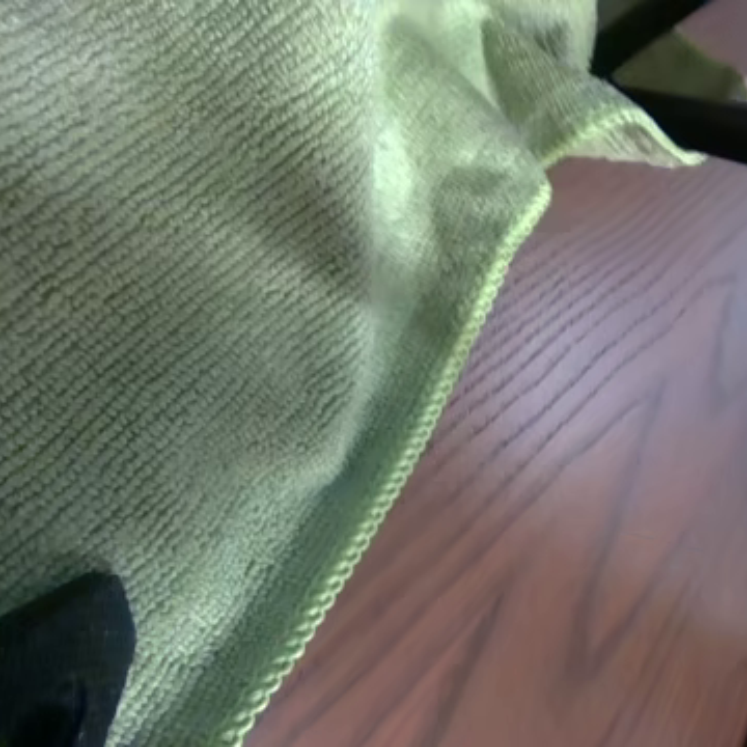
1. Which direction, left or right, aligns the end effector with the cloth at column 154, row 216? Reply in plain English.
Left, I think.
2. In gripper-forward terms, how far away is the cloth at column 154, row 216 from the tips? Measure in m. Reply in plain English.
About 0.029 m, forward only.
